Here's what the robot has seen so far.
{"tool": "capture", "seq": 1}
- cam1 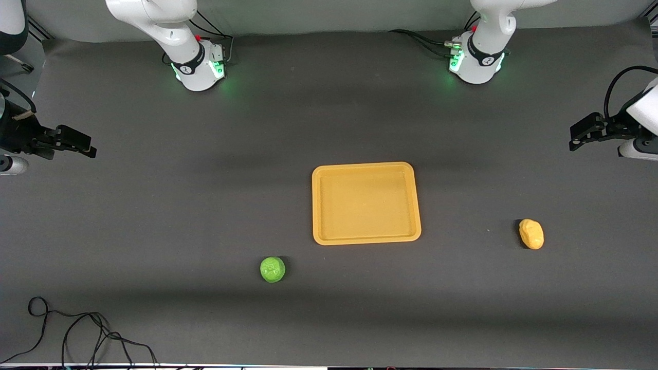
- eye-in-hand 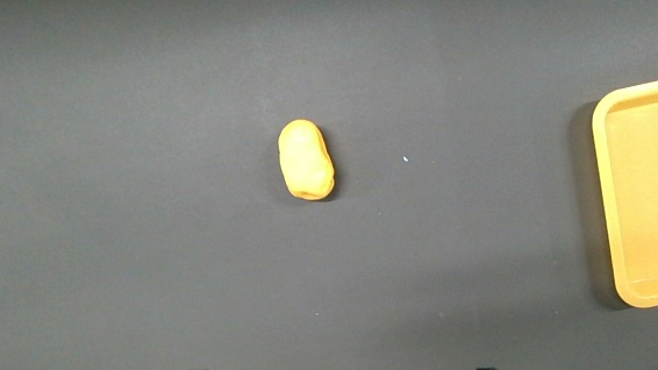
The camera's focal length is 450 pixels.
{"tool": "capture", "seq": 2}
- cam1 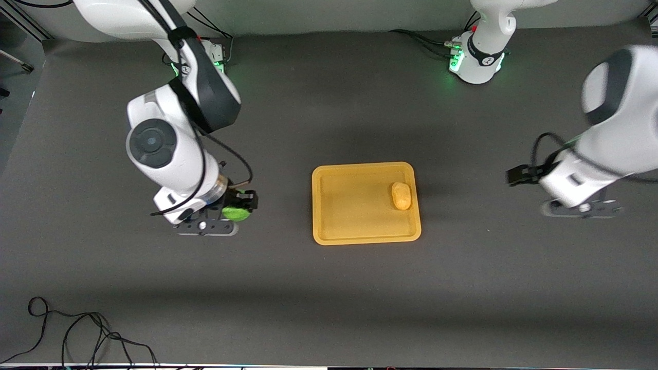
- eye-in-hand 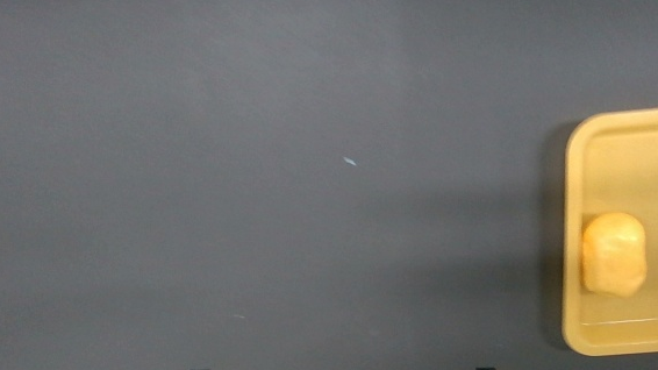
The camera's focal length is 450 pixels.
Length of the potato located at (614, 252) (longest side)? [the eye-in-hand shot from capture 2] 83 millimetres
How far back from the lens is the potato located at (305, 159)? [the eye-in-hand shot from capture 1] 505 millimetres
